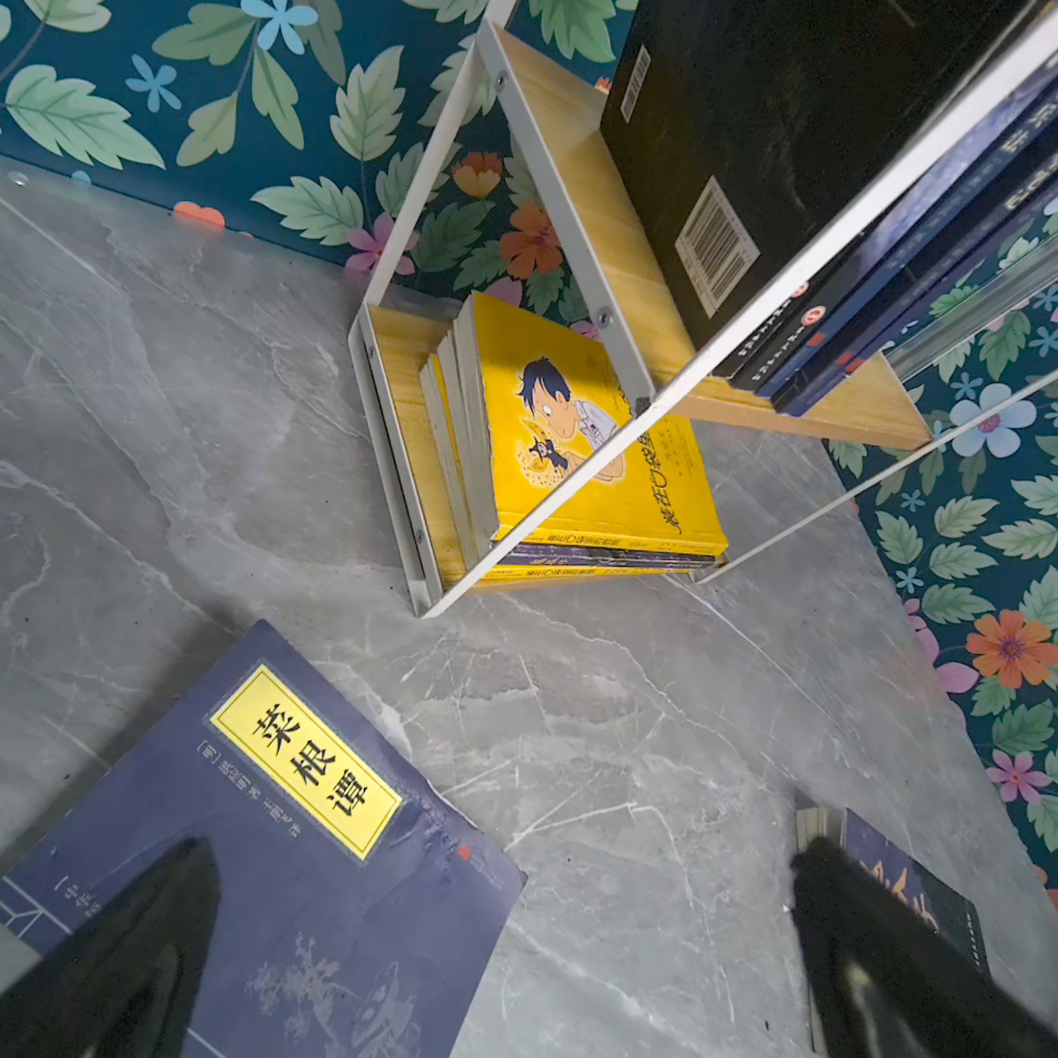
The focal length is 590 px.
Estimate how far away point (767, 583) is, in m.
0.603
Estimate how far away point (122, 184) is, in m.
0.390
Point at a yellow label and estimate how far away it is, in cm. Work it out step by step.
Location: (264, 718)
Edges: (236, 692), (382, 831)
Apparent size = √((382 - 236)² + (831 - 692)²) = 202 px
True size ≈ 9.1 cm
Depth = focal length · true size / apparent size = 590 · 9.1 / 202 = 26.6 cm
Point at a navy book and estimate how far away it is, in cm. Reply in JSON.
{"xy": [370, 890], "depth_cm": 26.9}
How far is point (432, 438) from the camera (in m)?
0.378
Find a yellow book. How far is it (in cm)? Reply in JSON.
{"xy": [535, 372], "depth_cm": 37.7}
